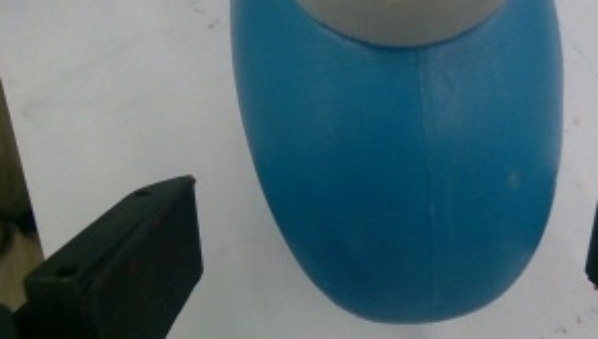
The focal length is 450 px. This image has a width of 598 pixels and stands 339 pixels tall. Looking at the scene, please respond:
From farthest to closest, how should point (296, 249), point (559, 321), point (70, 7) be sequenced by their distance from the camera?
point (70, 7) > point (559, 321) > point (296, 249)

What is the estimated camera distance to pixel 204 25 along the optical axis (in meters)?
0.265

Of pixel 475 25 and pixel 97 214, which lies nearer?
pixel 475 25

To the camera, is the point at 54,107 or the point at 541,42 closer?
the point at 541,42

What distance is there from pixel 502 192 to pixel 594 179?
19.3 cm

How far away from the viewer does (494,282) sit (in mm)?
58

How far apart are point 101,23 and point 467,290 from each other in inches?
10.72

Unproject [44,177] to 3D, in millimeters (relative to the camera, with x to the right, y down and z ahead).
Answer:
(-134, 4, 252)

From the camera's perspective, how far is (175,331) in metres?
0.220

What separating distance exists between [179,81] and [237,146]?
0.052 m

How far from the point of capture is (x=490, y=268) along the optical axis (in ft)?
0.207

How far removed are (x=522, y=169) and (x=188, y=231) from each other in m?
0.066

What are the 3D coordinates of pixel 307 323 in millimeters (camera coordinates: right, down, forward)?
(4, 73, 212)

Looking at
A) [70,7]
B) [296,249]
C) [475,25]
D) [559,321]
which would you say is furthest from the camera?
[70,7]

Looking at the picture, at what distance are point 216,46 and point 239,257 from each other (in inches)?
4.72

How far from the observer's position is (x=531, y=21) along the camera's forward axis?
55 millimetres

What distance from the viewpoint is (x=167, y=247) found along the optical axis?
0.281 feet

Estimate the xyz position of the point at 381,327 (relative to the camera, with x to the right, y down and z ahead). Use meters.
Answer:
(0.039, 0.074, 0.206)

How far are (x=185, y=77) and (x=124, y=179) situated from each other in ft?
0.212

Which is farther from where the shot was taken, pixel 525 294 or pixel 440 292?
pixel 525 294

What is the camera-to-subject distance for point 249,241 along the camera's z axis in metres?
0.227

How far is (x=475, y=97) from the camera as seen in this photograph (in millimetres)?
53

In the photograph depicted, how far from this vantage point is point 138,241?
0.076m
